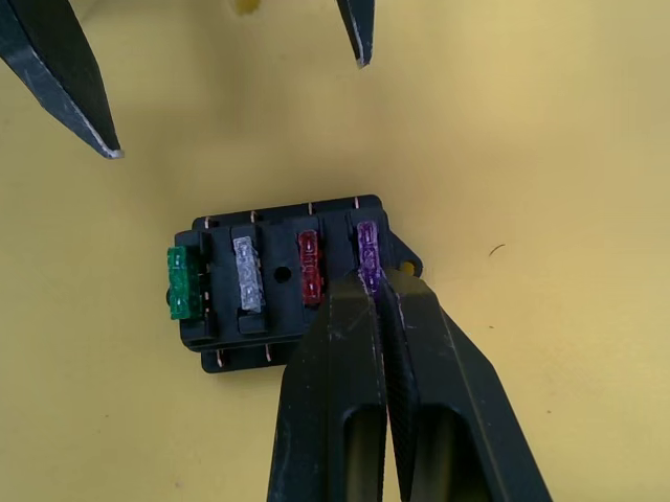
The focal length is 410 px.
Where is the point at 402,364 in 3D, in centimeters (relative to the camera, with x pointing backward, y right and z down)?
(-6.6, 1.1, 1.9)

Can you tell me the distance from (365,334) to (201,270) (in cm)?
6.4

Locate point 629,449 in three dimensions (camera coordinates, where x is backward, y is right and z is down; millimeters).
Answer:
(-124, 89, 61)

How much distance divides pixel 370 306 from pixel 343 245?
0.122 feet

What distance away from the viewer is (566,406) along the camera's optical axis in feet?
0.417

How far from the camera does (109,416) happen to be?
0.426 feet

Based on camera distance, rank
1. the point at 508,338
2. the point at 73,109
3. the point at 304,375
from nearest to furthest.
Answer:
1. the point at 304,375
2. the point at 73,109
3. the point at 508,338

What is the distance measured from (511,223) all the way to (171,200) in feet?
0.381

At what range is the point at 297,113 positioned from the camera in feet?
0.484

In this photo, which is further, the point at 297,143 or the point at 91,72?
the point at 297,143

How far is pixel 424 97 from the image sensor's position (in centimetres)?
14.7

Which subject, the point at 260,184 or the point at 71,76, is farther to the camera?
the point at 260,184

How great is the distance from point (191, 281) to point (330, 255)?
38 millimetres

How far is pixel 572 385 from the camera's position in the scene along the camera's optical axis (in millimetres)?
128

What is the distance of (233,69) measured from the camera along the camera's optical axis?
15.0 centimetres

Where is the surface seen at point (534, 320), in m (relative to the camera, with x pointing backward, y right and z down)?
(-0.132, 0.064, 0.024)

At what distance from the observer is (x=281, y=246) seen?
11.7 centimetres

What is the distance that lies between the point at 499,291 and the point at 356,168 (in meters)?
0.063

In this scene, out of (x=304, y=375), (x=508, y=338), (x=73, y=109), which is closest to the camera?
(x=304, y=375)

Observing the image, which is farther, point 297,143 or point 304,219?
point 297,143

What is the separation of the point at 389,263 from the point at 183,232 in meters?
0.059

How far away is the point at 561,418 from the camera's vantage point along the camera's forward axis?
0.414ft

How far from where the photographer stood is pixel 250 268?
0.111 meters
